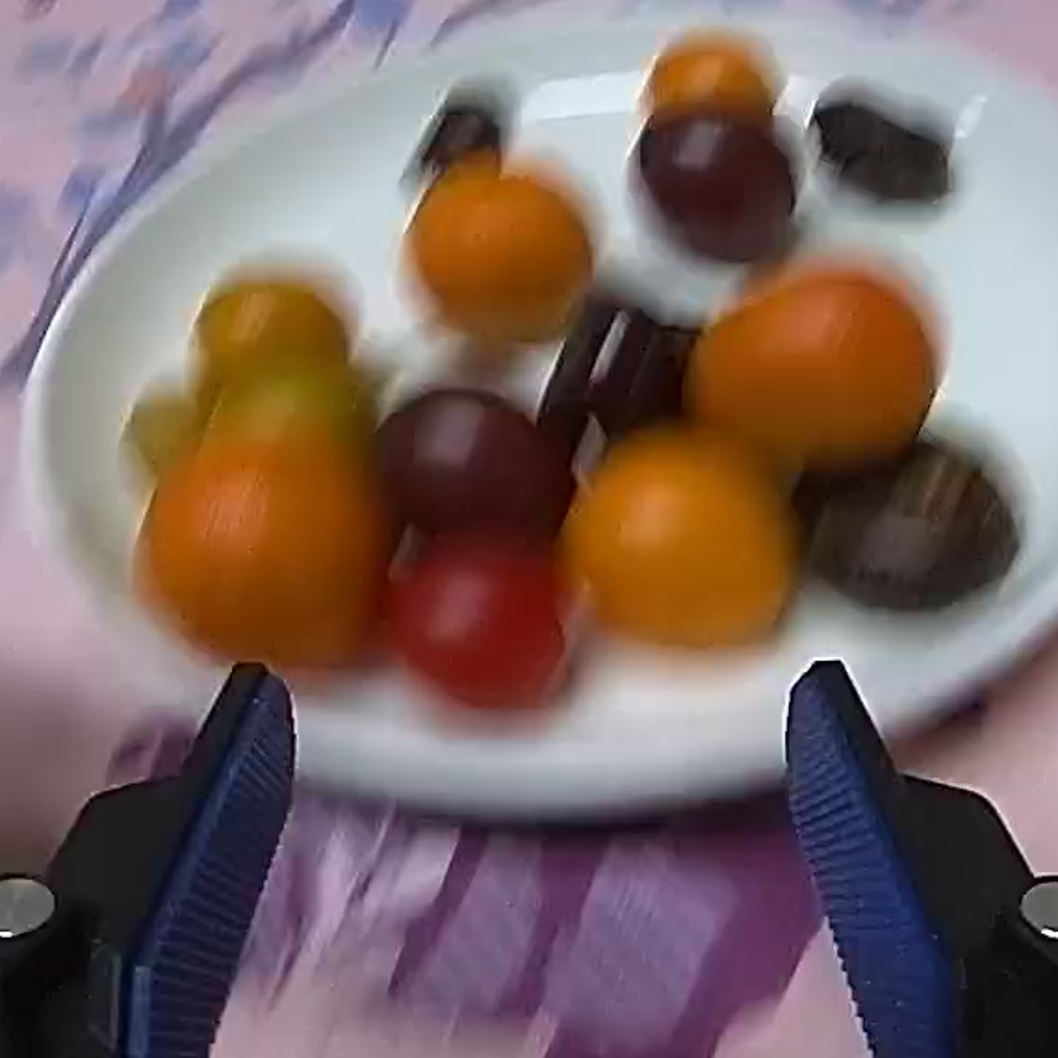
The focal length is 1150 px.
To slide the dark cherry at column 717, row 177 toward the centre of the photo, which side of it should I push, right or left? right
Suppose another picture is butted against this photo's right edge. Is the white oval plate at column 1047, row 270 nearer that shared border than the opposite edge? yes
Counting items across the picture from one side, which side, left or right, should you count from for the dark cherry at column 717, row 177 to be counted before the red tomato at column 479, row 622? right
